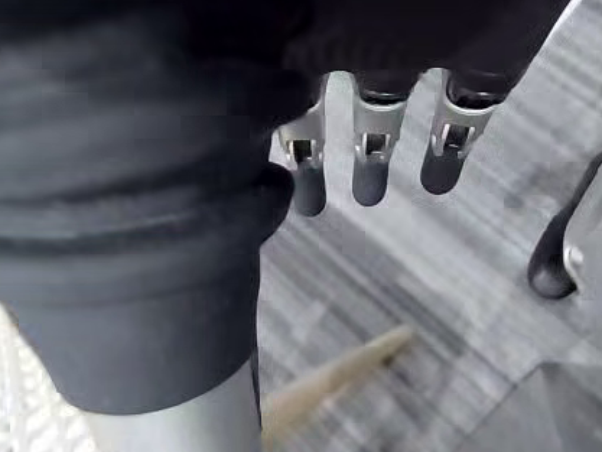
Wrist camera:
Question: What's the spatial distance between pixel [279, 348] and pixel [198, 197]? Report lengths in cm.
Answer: About 68.2 centimetres

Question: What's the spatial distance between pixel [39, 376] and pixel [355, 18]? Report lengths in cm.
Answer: About 32.6 centimetres

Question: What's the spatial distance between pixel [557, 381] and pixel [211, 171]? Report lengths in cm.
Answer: About 58.5 centimetres

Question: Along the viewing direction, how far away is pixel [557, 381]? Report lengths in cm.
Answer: About 49.6 centimetres

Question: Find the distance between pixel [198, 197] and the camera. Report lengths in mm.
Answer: About 55 millimetres

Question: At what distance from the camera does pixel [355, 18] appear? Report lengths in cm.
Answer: About 6.1 centimetres

